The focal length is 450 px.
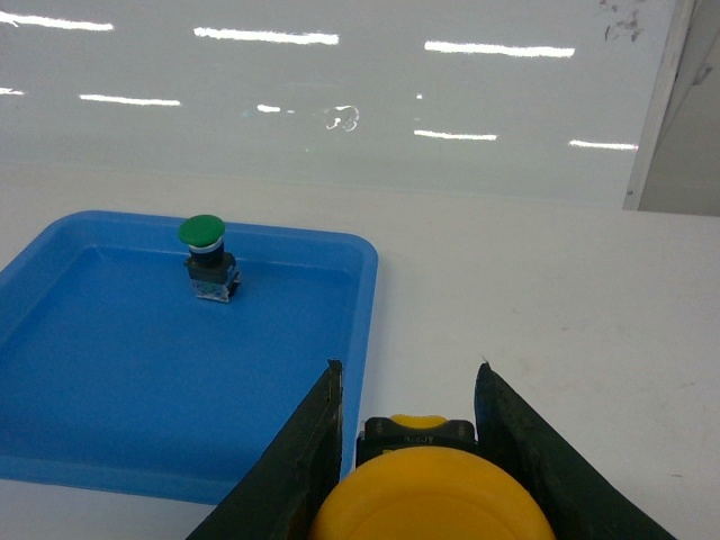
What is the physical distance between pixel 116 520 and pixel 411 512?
0.30 meters

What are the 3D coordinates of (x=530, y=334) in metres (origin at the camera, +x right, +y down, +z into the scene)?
(0.148, 0.052, 0.415)

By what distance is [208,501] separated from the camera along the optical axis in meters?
0.27

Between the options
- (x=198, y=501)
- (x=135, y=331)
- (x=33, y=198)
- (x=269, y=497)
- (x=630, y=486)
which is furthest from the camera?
(x=33, y=198)

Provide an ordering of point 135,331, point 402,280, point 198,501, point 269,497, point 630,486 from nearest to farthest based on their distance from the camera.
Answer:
point 269,497 → point 198,501 → point 630,486 → point 135,331 → point 402,280

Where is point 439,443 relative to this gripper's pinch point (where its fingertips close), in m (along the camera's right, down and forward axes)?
(0.004, 0.008, -0.018)

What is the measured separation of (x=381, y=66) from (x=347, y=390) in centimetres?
39.9

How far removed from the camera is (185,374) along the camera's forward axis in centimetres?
36.3

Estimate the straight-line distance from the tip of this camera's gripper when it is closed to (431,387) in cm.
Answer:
27.7

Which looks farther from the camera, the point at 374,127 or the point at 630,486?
the point at 374,127

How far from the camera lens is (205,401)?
1.139ft

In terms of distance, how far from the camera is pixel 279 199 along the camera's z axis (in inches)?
21.92

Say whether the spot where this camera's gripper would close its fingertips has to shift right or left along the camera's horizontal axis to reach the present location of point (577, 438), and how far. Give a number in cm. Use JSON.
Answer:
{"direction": "right", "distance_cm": 15.0}

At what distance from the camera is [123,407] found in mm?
340

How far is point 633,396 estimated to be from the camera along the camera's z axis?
0.37 metres

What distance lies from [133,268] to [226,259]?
4.74 inches

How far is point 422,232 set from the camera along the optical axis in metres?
0.52

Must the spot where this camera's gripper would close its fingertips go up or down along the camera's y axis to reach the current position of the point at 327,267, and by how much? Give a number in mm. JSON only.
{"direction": "up", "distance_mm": 34}

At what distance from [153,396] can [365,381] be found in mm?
165

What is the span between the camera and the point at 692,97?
0.58 meters

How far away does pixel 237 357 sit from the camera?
0.38 m

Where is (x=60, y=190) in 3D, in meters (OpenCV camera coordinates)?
(-0.385, -0.108, 0.557)

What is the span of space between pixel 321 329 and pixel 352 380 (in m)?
0.08

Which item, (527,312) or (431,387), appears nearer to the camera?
(431,387)

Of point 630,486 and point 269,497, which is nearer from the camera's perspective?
point 269,497

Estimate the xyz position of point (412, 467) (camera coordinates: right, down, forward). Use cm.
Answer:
(0.7, 2.9, 7.0)

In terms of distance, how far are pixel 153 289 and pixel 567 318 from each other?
396 millimetres
